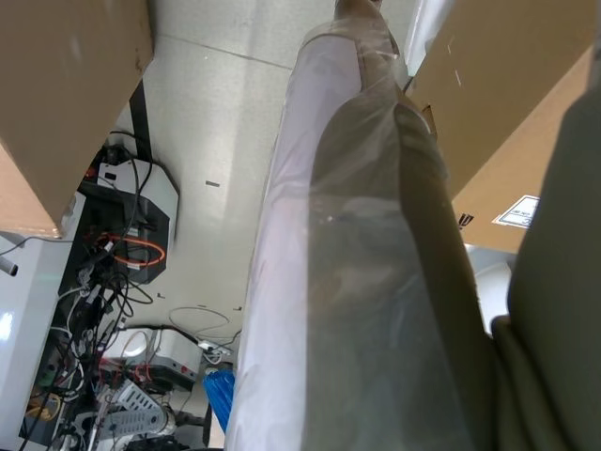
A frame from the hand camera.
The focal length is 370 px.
How far away from the viewer does the point at (585, 69) sit? [m] Number only. Answer: 0.28
So how far away from us is the point at (230, 351) in this picture? [m] Number only. Answer: 2.46
how far apart the point at (230, 351) and the point at (585, 69)
[m] Number only. Answer: 2.48
